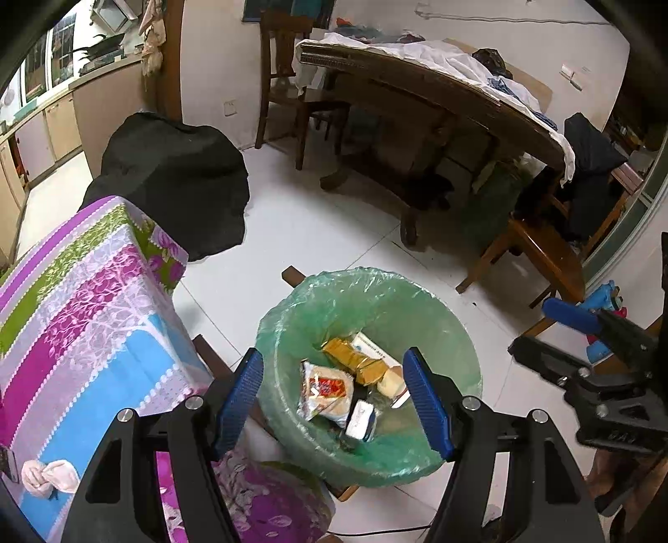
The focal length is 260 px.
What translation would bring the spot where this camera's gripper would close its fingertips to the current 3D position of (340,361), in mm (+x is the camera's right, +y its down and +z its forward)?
(10, 70, 209)

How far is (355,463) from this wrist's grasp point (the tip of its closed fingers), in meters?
0.137

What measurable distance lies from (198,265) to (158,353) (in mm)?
776

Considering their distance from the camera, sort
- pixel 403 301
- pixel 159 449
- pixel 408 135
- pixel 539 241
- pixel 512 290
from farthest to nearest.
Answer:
pixel 512 290 → pixel 408 135 → pixel 539 241 → pixel 403 301 → pixel 159 449

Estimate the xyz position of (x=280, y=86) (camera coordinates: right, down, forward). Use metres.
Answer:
(-0.328, -1.229, 1.221)

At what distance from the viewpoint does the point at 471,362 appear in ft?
0.901

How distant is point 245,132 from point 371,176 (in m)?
0.924

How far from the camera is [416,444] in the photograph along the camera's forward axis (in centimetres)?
22.0

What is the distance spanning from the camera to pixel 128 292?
0.715 feet

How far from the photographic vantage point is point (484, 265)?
34.56 inches

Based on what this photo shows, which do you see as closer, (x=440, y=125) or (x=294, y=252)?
(x=440, y=125)

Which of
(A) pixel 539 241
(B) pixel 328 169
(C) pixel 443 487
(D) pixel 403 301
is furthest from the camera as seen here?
(B) pixel 328 169

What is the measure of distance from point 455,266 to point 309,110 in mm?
1080

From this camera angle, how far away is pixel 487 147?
3.997ft

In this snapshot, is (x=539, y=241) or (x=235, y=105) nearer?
(x=539, y=241)

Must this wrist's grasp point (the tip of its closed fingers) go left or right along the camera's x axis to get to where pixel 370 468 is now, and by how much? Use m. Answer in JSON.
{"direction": "right", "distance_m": 0.034}

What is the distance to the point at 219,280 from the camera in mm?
851

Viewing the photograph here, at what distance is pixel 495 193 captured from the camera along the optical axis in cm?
112.8

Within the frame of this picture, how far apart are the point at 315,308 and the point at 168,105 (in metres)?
1.438

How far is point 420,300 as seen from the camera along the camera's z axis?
32.6 centimetres

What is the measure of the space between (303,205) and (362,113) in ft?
2.479

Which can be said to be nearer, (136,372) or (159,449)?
(159,449)

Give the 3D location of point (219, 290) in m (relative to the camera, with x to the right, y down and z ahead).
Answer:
(-0.393, 0.021, 0.827)

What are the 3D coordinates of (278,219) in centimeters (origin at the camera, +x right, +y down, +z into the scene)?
(-24.0, -28.9, 109.1)

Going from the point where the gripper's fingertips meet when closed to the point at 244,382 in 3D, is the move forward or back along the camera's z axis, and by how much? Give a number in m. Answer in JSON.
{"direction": "back", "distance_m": 0.039}

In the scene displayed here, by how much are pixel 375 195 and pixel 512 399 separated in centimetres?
118.6

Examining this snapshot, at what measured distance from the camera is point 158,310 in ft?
0.738
